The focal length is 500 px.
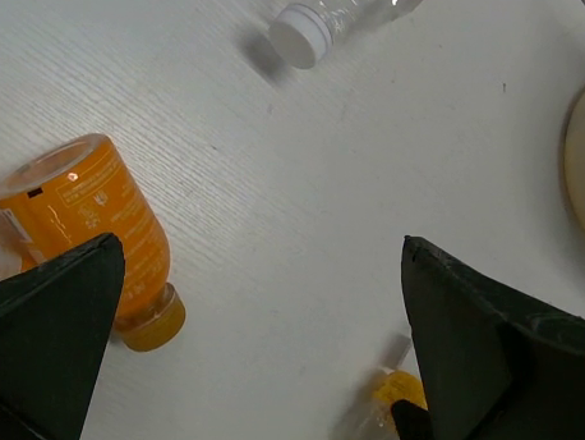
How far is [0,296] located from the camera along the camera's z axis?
0.310 ft

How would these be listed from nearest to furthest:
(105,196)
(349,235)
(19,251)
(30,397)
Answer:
(30,397)
(105,196)
(19,251)
(349,235)

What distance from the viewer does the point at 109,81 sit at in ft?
0.98

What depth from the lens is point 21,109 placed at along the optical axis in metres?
0.28

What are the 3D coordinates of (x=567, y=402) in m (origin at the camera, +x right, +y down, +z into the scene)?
(0.034, 0.023, 0.064)

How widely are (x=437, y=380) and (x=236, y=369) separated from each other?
0.810 feet

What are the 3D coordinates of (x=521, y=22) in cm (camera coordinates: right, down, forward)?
(23.0, -19.8, 49.6)

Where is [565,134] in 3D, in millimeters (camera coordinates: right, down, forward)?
(287, -90, 529)

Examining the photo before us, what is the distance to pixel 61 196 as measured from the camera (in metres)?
0.22

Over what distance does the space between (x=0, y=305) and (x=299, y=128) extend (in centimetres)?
29.6

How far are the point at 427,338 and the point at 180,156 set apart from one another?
0.771 feet

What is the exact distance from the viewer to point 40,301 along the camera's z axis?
0.10 meters

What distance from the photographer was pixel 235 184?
0.34 metres

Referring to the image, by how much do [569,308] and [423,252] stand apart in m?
0.48

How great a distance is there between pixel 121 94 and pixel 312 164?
144 millimetres

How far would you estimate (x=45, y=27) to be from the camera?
281 millimetres

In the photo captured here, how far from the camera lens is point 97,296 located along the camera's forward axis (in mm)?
130

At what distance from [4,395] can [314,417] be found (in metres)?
0.32

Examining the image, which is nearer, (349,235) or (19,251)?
(19,251)

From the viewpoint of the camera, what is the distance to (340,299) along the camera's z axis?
38.7 centimetres

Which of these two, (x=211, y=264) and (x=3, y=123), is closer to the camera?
(x=3, y=123)

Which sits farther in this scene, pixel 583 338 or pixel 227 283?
pixel 227 283

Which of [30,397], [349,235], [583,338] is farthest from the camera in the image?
[349,235]
